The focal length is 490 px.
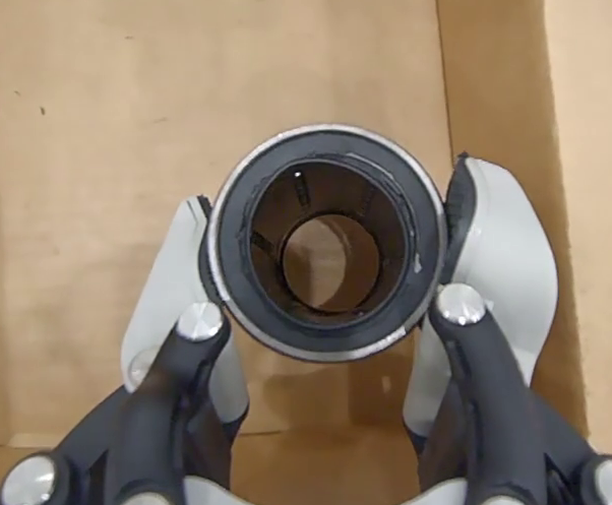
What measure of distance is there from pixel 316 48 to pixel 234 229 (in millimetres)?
105

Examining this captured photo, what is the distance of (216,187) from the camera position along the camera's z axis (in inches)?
7.24

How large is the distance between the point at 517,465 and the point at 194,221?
7.9cm

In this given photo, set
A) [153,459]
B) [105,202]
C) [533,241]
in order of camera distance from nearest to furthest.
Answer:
[153,459] → [533,241] → [105,202]

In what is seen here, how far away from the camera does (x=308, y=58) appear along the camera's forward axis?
0.18m

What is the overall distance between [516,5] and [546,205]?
5.8 centimetres

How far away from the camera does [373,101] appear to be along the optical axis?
0.18m

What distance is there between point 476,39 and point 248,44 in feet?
0.28

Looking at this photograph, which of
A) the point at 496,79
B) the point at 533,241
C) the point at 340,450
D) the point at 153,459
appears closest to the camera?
the point at 153,459

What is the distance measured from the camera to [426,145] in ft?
0.59

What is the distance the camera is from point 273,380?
18.4cm

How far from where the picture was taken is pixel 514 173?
0.14 metres

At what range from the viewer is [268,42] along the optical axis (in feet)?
0.60

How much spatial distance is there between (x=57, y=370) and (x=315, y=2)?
167 mm

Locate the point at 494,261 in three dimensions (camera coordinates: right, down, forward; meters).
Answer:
(0.038, 0.002, 0.097)

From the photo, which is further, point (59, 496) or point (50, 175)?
point (50, 175)

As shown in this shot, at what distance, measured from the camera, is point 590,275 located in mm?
117

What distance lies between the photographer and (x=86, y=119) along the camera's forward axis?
0.18m

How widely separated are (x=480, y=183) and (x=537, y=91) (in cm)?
4.0

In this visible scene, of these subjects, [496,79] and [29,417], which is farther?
[29,417]

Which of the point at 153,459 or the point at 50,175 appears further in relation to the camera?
the point at 50,175

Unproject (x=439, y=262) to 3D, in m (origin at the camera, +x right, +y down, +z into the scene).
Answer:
(0.028, 0.002, 0.102)

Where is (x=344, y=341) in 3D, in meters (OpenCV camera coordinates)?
(0.008, 0.019, 0.104)
